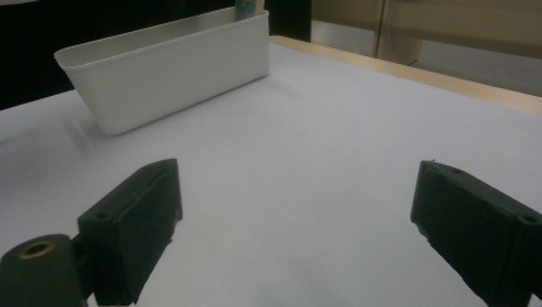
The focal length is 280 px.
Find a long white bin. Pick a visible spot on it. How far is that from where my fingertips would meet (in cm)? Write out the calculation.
Where the fingertips would meet: pixel (292, 169), depth ≈ 11.2 cm
Long white bin: pixel (142, 73), depth ≈ 33.1 cm
Forward = object depth - fingertip depth = 33.1 - 11.2 = 21.9 cm
Right of the fingertips ≈ -16.2 cm
Down from the fingertips ≈ -10.2 cm
Total distance = √(forward² + right² + down²) = √(21.9² + (-16.2)² + (-10.2)²) = 29.1 cm
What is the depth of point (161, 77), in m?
0.347
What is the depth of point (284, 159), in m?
0.290
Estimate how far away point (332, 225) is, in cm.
22.1
